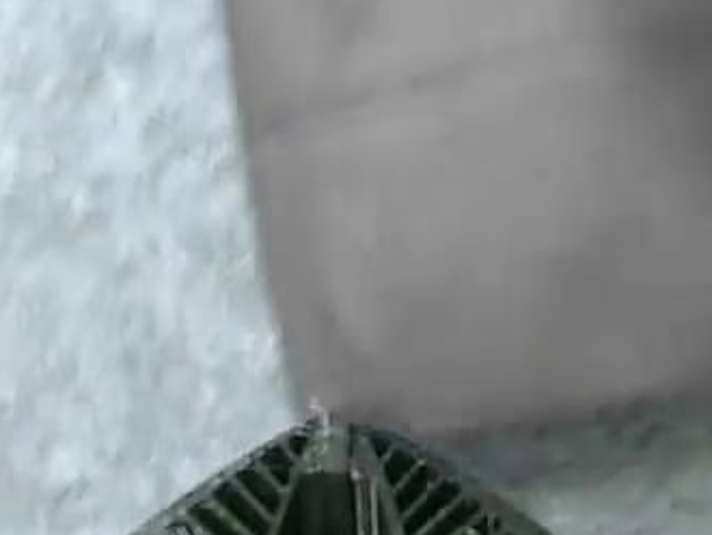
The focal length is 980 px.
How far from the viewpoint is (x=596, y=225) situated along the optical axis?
13.2 centimetres

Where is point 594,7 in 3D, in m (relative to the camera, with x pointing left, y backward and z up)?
(-0.032, -0.132, 0.035)

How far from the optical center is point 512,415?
0.13 meters

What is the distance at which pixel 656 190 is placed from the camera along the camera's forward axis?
0.431 feet

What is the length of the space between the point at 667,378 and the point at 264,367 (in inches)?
2.23

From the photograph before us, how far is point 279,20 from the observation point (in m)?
0.14

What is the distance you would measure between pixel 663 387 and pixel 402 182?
0.05 metres

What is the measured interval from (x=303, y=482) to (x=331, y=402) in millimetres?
24

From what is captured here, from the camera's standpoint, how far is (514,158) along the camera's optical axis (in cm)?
13.3

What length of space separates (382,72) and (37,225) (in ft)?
0.18

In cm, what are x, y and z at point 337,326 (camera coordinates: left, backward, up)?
(0.3, -13.6, -0.8)

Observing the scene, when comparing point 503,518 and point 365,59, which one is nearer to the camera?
point 503,518

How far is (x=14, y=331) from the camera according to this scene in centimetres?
14.5

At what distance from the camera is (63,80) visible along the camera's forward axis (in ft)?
0.48

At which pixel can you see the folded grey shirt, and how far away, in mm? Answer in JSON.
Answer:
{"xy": [648, 91], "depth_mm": 132}

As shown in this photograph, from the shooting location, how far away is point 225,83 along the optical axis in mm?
145

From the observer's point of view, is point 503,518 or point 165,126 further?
point 165,126
